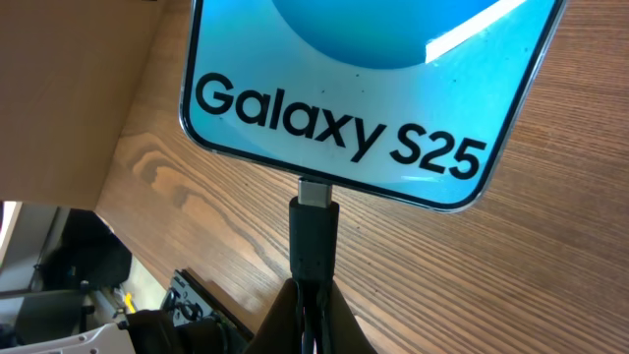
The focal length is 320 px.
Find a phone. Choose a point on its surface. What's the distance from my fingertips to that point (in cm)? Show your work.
Where the fingertips would meet: pixel (310, 293), depth ≈ 9.5 cm
Phone: pixel (357, 92), depth ≈ 6.3 cm
Ahead = object depth - fingertip depth = 6.3 - 9.5 = -3.2 cm
Right of the fingertips ≈ 0.9 cm
Down from the fingertips ≈ -5.1 cm
Total distance = √(ahead² + right² + down²) = √((-3.2)² + 0.9² + (-5.1)²) = 6.1 cm
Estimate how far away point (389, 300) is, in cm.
34.8
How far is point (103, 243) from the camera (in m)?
2.078
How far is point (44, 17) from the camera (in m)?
0.614
